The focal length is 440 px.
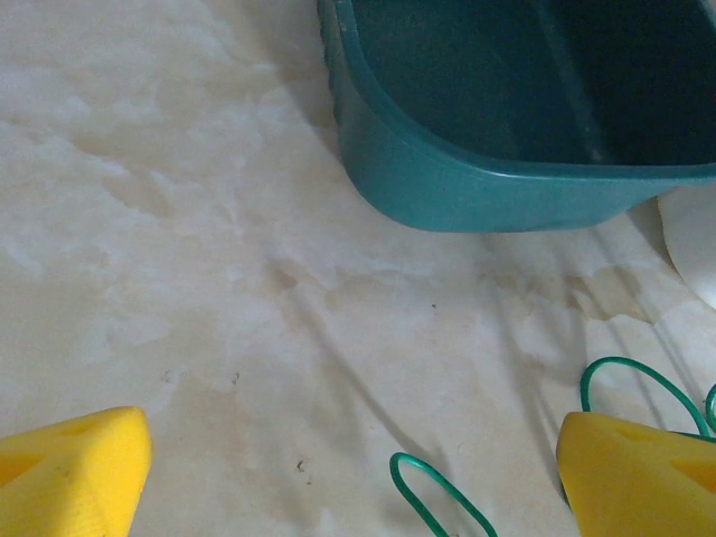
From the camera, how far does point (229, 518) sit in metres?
0.138

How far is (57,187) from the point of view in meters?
0.166

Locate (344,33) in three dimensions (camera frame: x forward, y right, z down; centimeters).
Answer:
(13.4, -0.2, -7.3)

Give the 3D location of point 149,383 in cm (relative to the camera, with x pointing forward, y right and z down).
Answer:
(14.7, -6.8, 3.7)

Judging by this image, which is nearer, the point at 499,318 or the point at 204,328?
the point at 204,328

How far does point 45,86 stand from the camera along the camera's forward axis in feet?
0.591

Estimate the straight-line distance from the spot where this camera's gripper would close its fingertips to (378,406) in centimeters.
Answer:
6.9

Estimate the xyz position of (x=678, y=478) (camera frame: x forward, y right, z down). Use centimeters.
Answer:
(6.5, 4.9, 3.1)

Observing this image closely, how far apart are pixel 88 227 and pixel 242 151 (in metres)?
0.067

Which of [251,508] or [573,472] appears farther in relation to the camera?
[251,508]

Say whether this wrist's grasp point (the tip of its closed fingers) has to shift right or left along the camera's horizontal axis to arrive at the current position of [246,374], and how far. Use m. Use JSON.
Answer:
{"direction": "left", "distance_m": 0.037}

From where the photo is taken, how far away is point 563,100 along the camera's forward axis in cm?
23.6

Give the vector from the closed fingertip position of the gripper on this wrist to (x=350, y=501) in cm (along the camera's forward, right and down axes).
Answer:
(5.3, -0.1, 4.3)

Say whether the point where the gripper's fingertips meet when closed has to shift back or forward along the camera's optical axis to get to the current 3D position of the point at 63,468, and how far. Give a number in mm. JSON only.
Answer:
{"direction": "back", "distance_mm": 25}

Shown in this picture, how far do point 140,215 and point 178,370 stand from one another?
62 mm

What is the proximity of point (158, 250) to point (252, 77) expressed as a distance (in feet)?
0.311

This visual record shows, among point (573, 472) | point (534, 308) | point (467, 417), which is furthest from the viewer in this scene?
point (534, 308)

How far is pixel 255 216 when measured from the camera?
17.8cm

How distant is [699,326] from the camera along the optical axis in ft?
0.671

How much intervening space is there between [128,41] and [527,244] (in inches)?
8.01

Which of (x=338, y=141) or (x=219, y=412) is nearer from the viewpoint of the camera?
(x=219, y=412)

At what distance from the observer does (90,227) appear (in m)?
0.163

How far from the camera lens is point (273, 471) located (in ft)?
0.477

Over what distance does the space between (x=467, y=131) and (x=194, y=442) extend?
18.0 centimetres

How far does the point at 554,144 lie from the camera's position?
22.3cm

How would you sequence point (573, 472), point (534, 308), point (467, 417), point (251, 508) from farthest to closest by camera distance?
point (534, 308) → point (467, 417) → point (251, 508) → point (573, 472)
